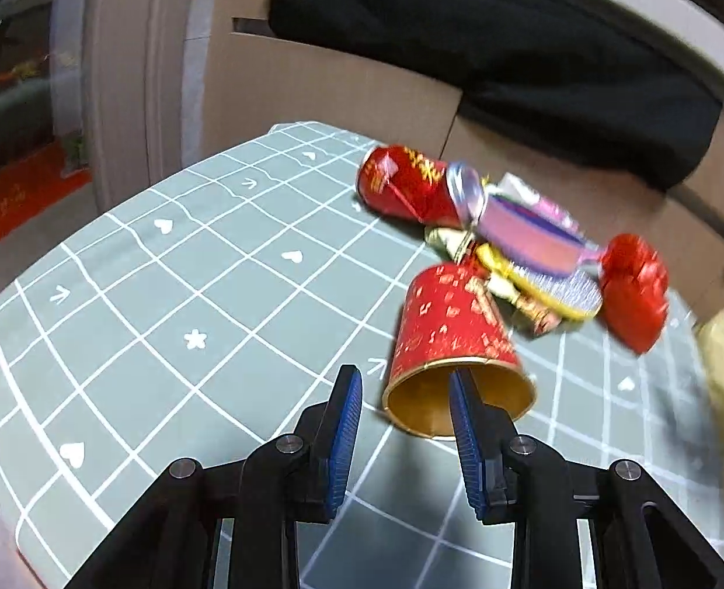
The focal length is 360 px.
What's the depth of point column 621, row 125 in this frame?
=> 11in
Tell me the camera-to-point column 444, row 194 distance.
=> 11in
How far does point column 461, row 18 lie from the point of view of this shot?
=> 12in
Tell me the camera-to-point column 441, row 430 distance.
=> 7in
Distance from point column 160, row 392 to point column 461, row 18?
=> 18in
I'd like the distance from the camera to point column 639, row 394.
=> 9in
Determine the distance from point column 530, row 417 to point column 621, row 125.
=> 13in
